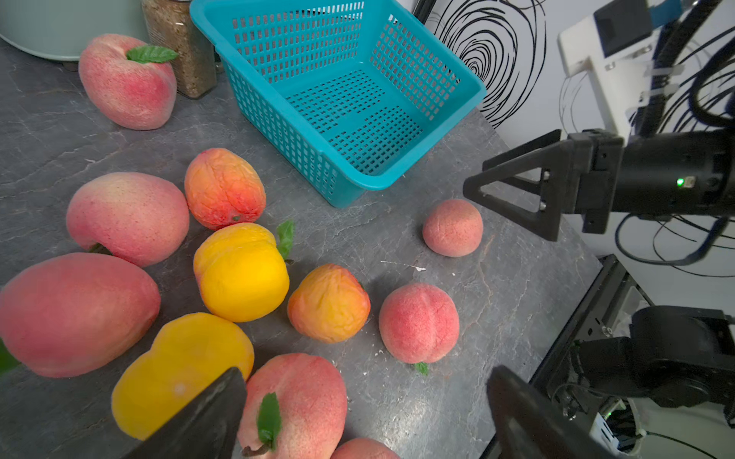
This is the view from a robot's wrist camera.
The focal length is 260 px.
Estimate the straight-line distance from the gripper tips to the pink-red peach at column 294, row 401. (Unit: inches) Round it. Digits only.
4
